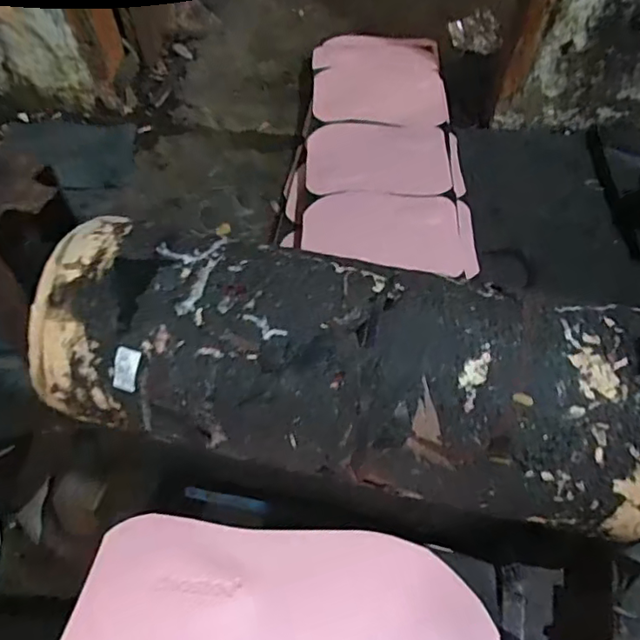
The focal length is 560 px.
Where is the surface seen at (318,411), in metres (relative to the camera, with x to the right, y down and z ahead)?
(-0.001, 0.047, 0.286)

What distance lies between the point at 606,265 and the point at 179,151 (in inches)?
32.11

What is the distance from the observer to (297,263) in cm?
31.3

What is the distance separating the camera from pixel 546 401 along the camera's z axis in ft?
0.892

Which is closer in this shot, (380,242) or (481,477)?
(481,477)

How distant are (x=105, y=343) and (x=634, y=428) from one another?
0.267 m

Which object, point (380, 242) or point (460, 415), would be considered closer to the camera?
point (460, 415)

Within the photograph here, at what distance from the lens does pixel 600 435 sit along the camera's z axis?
26.8cm

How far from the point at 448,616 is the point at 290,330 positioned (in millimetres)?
219

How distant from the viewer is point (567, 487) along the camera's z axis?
277 mm

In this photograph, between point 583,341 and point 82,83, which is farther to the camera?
point 82,83

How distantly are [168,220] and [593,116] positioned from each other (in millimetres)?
828

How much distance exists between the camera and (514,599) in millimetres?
585

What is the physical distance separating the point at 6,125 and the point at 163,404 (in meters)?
1.044

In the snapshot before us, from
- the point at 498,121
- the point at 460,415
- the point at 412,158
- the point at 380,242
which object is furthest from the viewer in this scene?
the point at 498,121

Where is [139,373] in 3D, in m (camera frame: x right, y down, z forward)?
(-0.095, 0.028, 0.297)

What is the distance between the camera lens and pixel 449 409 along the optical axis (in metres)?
0.277

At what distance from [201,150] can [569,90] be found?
2.297 feet

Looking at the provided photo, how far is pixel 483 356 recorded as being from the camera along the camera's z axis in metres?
0.280

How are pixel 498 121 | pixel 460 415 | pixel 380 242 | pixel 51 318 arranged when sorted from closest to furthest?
pixel 460 415 → pixel 51 318 → pixel 380 242 → pixel 498 121

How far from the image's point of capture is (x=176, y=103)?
1.165 metres

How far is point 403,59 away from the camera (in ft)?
3.851

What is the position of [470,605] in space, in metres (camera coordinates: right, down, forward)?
(0.096, 0.183, 0.360)
